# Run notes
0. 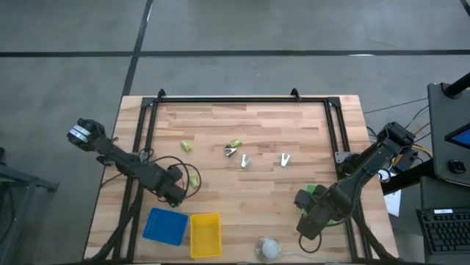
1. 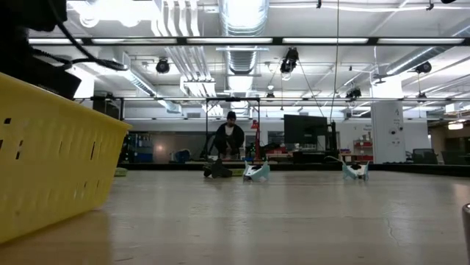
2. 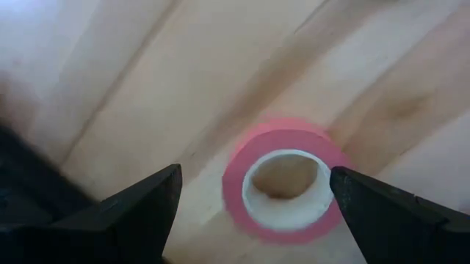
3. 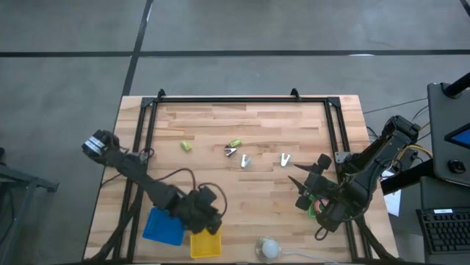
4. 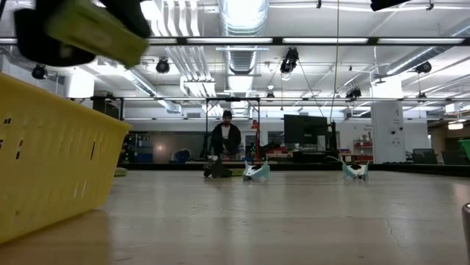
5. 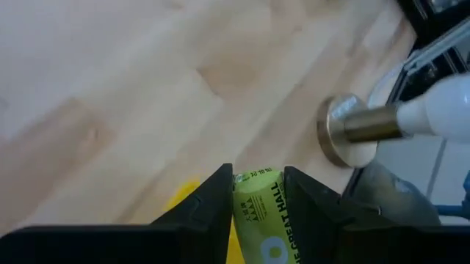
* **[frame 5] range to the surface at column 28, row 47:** 16.9 centimetres
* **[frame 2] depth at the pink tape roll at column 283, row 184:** 14.4 centimetres
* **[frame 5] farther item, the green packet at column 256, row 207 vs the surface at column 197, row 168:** The surface at column 197, row 168
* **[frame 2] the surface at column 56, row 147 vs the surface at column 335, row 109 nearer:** The surface at column 335, row 109
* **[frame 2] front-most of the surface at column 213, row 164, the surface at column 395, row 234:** The surface at column 395, row 234
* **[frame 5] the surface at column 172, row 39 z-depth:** 22.5 centimetres
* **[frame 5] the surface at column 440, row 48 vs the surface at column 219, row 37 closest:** The surface at column 219, row 37
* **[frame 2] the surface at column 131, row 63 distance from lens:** 13.4 centimetres
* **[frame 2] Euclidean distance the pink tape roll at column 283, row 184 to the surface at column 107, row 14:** 13.8 centimetres
